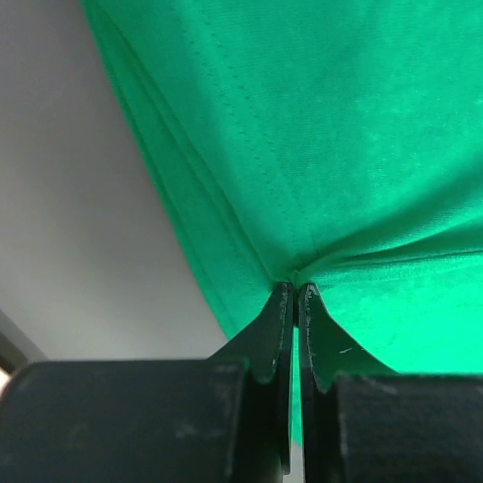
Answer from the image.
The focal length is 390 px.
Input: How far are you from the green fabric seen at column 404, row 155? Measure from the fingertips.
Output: 63 millimeters.
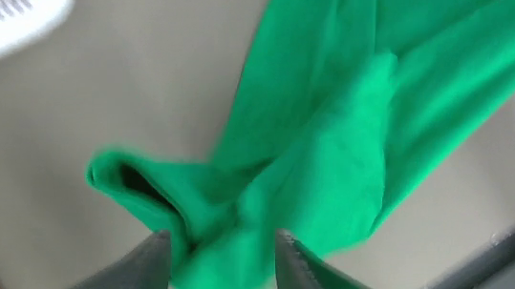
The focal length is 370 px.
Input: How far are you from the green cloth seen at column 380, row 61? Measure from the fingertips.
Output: 318 millimeters.
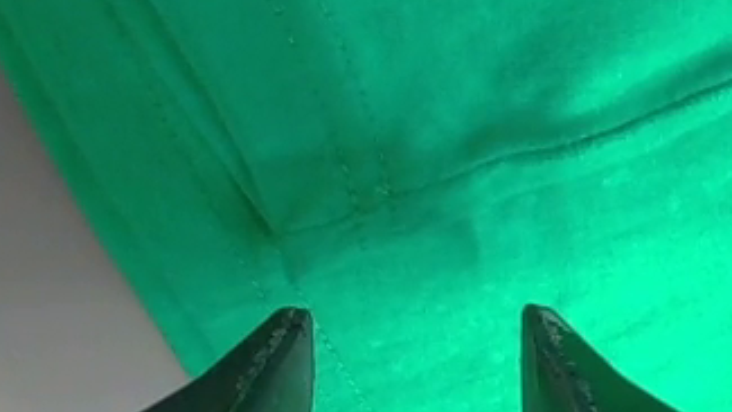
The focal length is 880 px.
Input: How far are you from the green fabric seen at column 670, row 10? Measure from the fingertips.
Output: 65 millimeters.
